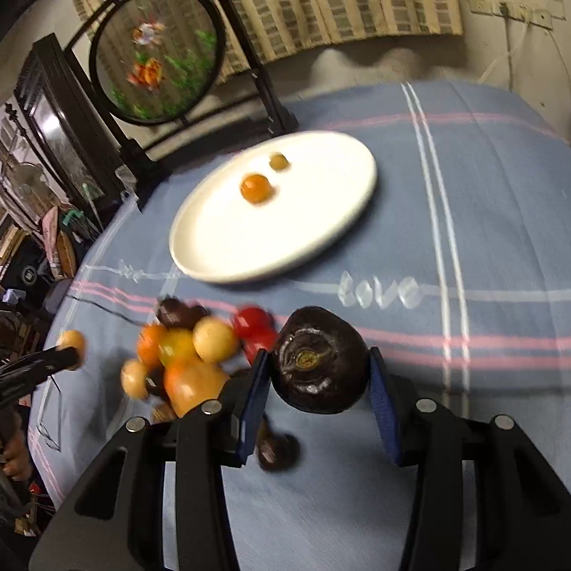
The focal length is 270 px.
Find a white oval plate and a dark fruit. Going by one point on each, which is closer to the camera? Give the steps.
White oval plate: pixel (225, 238), depth ≈ 30.1 cm
Dark fruit: pixel (319, 371), depth ≈ 10.2 cm
Comparison: 10.2 < 30.1
Closer: dark fruit
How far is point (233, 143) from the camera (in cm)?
42.9
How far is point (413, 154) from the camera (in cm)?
27.5
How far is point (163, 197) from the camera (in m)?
0.450
